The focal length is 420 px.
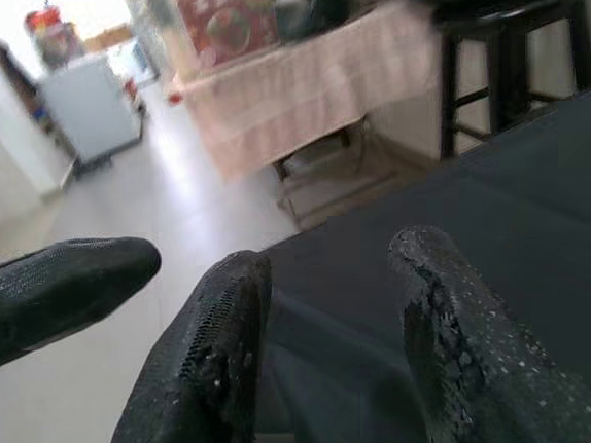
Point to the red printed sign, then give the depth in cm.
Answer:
(223, 22), 83.2 cm

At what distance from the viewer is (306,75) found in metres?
0.88

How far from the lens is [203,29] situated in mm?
830

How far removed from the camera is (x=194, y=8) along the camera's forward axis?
0.81m

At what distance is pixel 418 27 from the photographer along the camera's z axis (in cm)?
89.4

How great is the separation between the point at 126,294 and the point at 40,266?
0.03 metres

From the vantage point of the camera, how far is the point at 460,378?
0.07 m

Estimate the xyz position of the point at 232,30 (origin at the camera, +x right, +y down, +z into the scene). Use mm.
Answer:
(-129, -390, 841)

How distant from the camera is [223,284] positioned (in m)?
0.09

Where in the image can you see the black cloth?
(521, 185)

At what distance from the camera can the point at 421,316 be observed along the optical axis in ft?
0.25

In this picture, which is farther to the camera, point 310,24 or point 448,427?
point 310,24

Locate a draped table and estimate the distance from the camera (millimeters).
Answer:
(305, 93), 896 millimeters

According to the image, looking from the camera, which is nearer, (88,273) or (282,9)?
(88,273)

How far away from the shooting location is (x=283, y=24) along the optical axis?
848mm

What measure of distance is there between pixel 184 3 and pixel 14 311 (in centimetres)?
81.4

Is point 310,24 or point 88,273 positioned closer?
point 88,273

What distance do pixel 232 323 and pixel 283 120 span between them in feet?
2.86

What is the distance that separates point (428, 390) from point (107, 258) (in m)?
0.12

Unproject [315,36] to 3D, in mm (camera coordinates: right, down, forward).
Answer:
(42, -388, 866)
